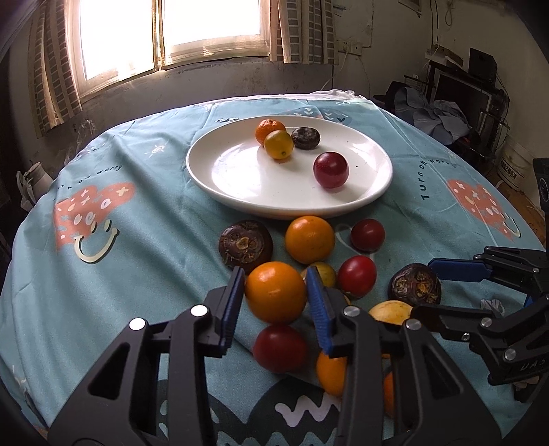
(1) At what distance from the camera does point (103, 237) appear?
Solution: Close to 17.3 centimetres.
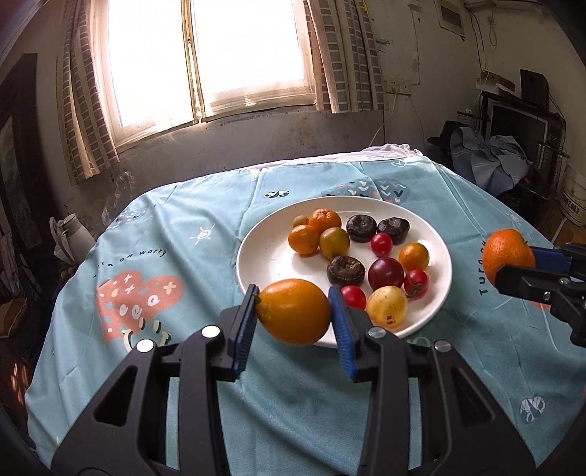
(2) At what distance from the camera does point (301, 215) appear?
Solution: Close to 34.3 centimetres.
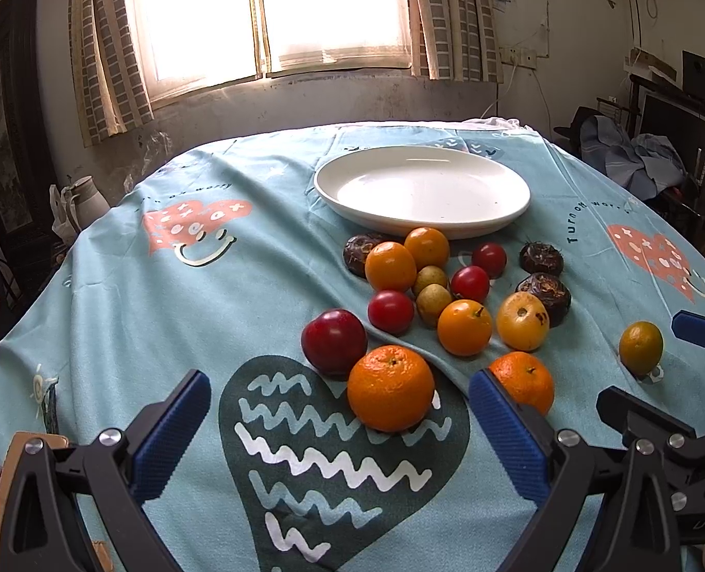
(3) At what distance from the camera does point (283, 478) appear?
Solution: Close to 13.8 centimetres.
